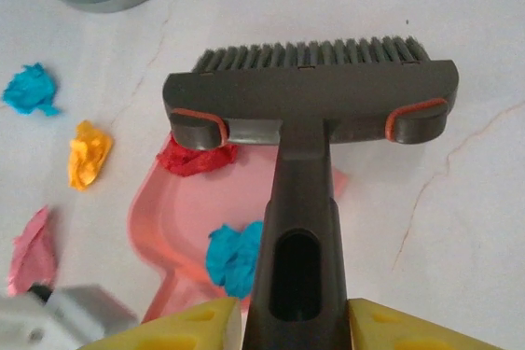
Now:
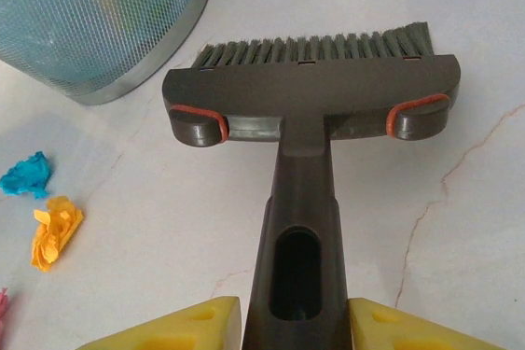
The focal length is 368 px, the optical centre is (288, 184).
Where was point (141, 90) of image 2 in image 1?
[150, 6]
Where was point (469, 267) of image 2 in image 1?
[455, 222]
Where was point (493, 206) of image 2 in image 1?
[479, 182]
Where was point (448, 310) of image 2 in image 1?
[437, 248]
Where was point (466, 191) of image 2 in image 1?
[462, 168]
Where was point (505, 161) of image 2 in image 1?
[493, 150]
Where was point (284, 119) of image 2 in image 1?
moved
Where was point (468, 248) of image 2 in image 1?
[457, 209]
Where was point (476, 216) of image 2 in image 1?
[466, 187]
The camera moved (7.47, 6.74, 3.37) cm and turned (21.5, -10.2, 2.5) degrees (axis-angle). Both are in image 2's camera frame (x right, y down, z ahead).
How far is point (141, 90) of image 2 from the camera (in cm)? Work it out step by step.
In image 1: (150, 6)
Lens distortion: small
Corrected for the turn = (150, 6) rotated by (-21.5, 10.2, -2.5) degrees = (227, 165)
Parallax in x = 227 - 141 = 86 px
Pixels from centre = 227 - 288 = -61 px
Depth = (focal length * move right - pixels from centre * move ahead) / parallax = (368 * 7.47 - (-61) * 3.37) / 86 = (2748.96 - (-205.57)) / 86 = 2954.53 / 86 = 34.4 cm
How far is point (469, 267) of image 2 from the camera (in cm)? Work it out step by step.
In image 1: (455, 222)
Lens distortion: small
Corrected for the turn = (455, 222) rotated by (-21.5, 10.2, -2.5) degrees = (576, 378)
Parallax in y = 378 - 267 = 111 px
Pixels from centre = 378 - 184 = 194 px
Depth = (focal length * move down - pixels from centre * move ahead) / parallax = (368 * 6.74 - 194 * 3.37) / 111 = (2480.32 - 653.78) / 111 = 1826.54 / 111 = 16.5 cm
